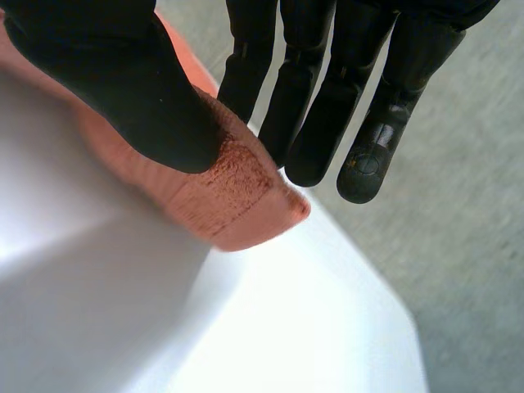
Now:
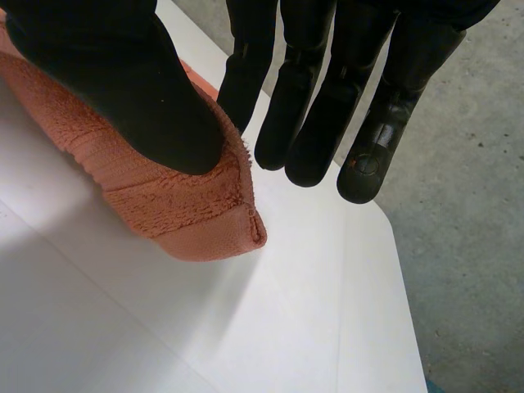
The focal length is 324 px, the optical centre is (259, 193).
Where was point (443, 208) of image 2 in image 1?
[471, 314]
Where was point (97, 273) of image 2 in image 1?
out of view
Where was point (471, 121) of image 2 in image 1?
[502, 232]
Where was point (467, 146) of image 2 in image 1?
[498, 256]
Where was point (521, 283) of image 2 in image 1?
out of view
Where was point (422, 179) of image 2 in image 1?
[449, 282]
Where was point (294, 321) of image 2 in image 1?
out of view
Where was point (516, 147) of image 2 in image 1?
out of view
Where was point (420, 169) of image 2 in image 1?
[448, 271]
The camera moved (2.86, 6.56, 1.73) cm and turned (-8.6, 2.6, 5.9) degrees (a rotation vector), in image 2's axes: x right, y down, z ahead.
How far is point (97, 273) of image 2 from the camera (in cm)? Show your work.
Same point in image 1: out of view, so can't triangulate
Estimated depth ≈ 15.7 cm
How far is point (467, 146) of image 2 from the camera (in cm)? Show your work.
Same point in image 1: (498, 256)
Lens distortion: small
Corrected for the turn = (498, 256) rotated by (8.6, -2.6, -5.9) degrees = (476, 183)
Parallax in y = 183 - 146 = 37 px
Pixels from centre = 183 - 193 = -10 px
Depth = (focal length · move down - pixels from centre · move ahead) / parallax = (324 · 6.56 - (-10) · 1.73) / 37 = (2125.44 - (-17.3)) / 37 = 2142.74 / 37 = 57.9 cm
